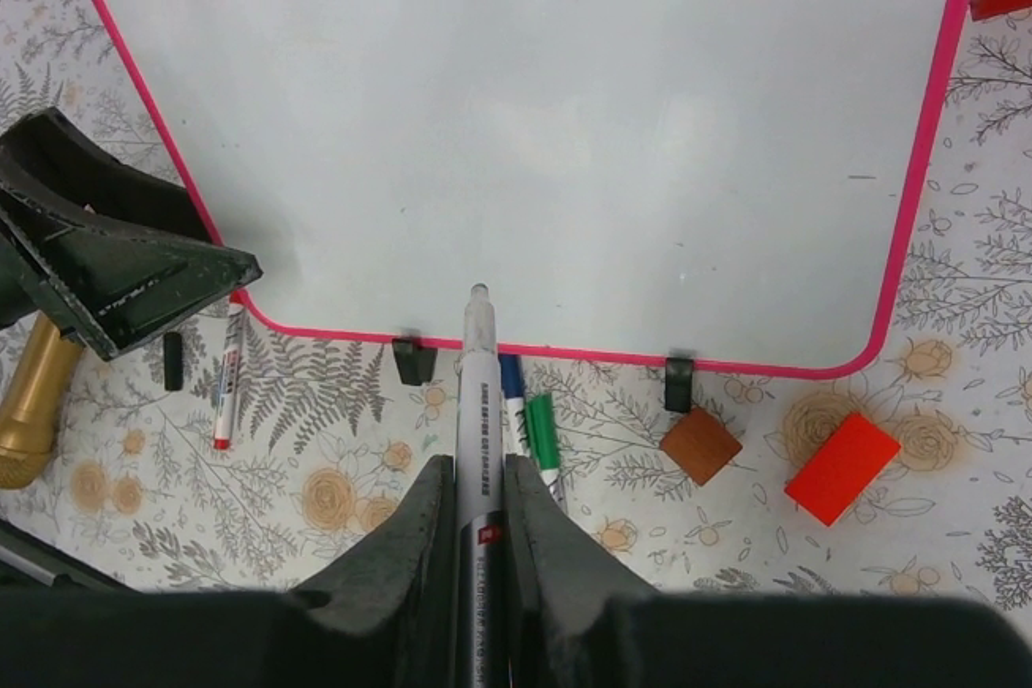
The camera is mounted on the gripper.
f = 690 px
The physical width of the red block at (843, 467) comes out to 2.6 centimeters.
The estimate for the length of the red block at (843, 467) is 4.9 centimeters.
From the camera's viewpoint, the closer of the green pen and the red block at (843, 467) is the red block.
